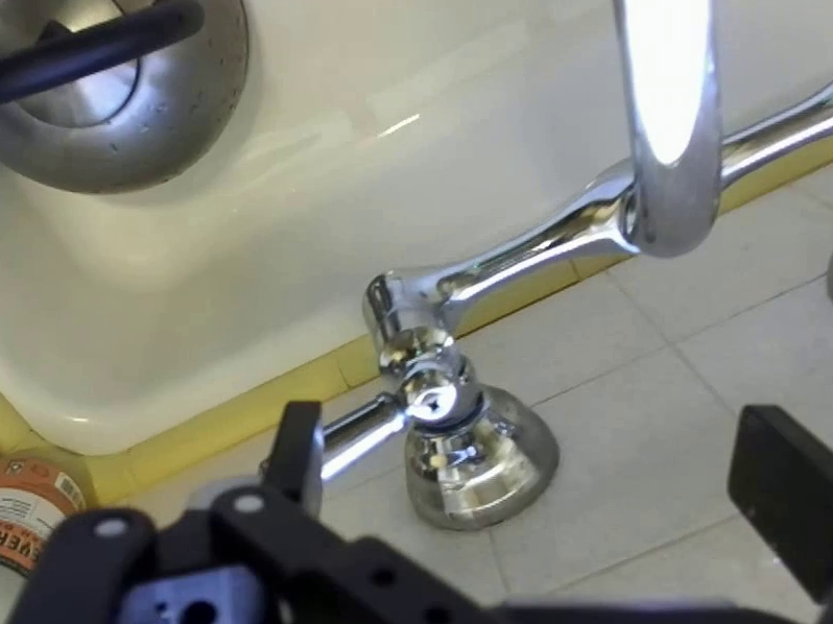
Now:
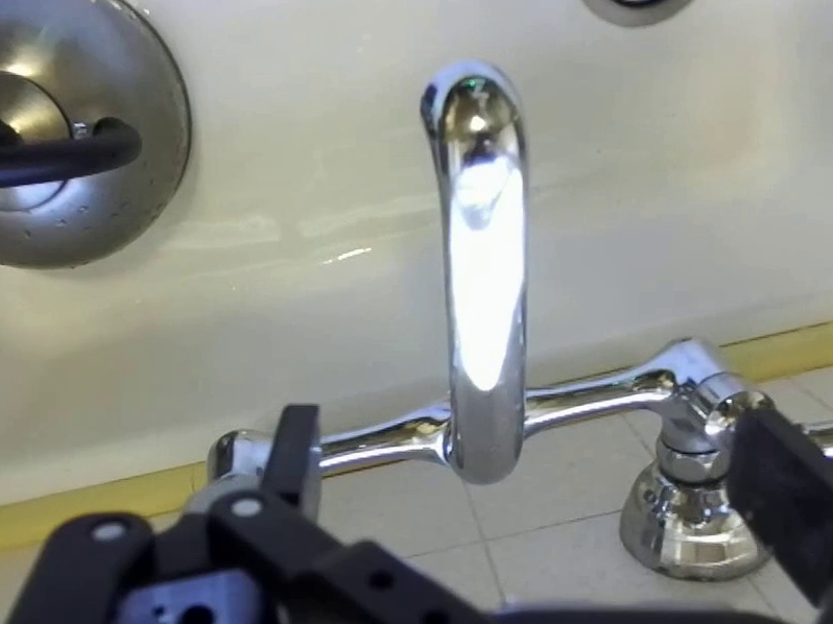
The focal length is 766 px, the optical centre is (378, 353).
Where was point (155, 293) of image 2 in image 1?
[249, 198]
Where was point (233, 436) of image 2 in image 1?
[381, 279]
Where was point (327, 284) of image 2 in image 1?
[422, 141]
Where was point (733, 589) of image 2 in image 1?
out of view
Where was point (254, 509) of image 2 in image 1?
on the gripper
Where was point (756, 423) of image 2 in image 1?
on the gripper
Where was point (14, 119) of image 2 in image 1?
[68, 20]
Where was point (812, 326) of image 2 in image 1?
out of view
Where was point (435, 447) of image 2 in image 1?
[612, 234]
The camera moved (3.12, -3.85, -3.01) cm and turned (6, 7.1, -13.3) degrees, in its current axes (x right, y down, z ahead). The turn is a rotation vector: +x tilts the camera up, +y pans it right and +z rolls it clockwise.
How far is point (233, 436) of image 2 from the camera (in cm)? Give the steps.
In image 1: (381, 279)
Lens distortion: small
With the camera's turn undone = (381, 279) rotated by (-6, -7.1, 13.3) degrees = (294, 350)
Parallax in y = 350 − 436 = -86 px
Pixels from centre = 350 − 353 = -3 px
Depth = (focal length × move down − pixels from centre × move ahead) / parallax = (766 × (-3.85) − (-3) × (-3.01)) / (-86) = (-2949.1 − 9.03) / (-86) = -2958.13 / (-86) = 34.4 cm
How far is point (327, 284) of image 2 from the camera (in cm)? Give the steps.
In image 1: (422, 141)
Lens distortion: small
With the camera's turn undone = (422, 141) rotated by (-6, -7.1, 13.3) degrees = (365, 230)
Parallax in y = 230 − 284 = -54 px
Pixels from centre = 230 − 353 = -123 px
Depth = (focal length × move down − pixels from centre × move ahead) / parallax = (766 × (-3.85) − (-123) × (-3.01)) / (-54) = (-2949.1 − 370.23) / (-54) = -3319.33 / (-54) = 61.5 cm
